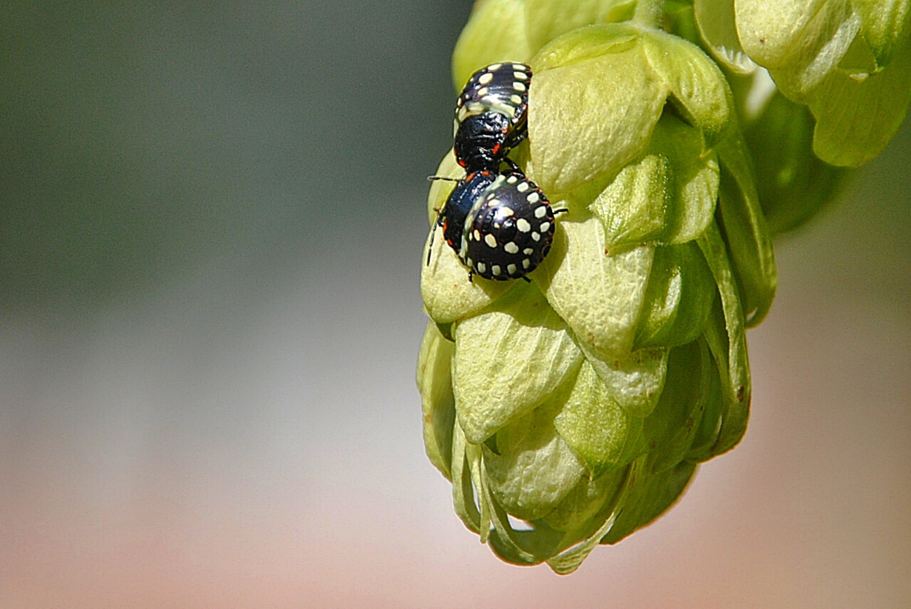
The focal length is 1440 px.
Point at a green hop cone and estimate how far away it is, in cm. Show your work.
Location: (599, 300)
Endpoints: (540, 560), (663, 32)
Size in the image = √((663 − 540)² + (560 − 32)²) = 542 px
Actual size ≈ 3.2 cm
Distance from the camera = focal length × actual size ÷ size in the image = 1440 × 3.2 ÷ 542 = 8.5 cm
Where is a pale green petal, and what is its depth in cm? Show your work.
Location: (728, 343)
Endpoints: (713, 225), (735, 443)
Size in the image = √((735 − 713)² + (443 − 225)²) = 219 px
Actual size ≈ 1.3 cm
Distance from the camera = focal length × actual size ÷ size in the image = 1440 × 1.3 ÷ 219 = 8.5 cm
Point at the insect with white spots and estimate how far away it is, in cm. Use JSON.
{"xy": [496, 224], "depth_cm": 9.3}
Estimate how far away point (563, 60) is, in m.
0.09
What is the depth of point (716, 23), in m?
0.09
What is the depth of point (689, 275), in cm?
8.4
